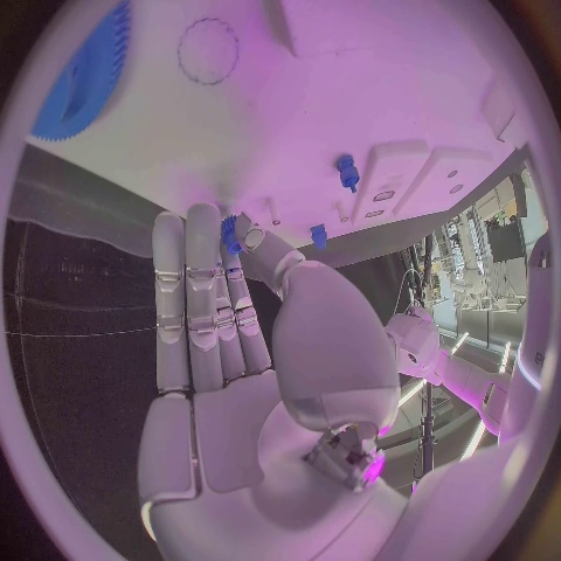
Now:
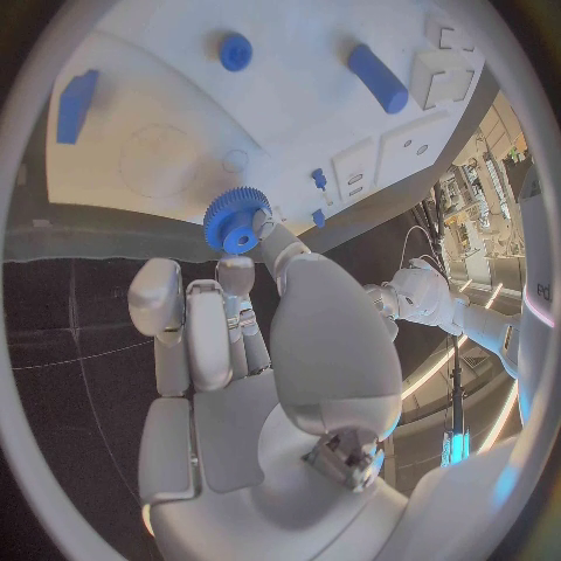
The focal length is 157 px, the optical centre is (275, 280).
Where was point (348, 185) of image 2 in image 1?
[373, 201]
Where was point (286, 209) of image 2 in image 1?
[283, 209]
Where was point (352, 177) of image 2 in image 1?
[383, 190]
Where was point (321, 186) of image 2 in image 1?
[351, 184]
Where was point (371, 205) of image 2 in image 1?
[375, 236]
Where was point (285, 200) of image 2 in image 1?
[286, 193]
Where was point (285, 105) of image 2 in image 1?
out of view
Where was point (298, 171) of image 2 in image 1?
[322, 145]
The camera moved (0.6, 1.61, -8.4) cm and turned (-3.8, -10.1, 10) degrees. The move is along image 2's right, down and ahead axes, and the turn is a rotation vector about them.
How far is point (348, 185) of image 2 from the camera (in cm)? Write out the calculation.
In image 1: (373, 201)
Lens distortion: too large to triangulate
Depth ≈ 20.1 cm
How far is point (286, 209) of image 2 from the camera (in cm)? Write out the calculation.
In image 1: (283, 209)
Lens distortion: too large to triangulate
Depth ≈ 23.3 cm
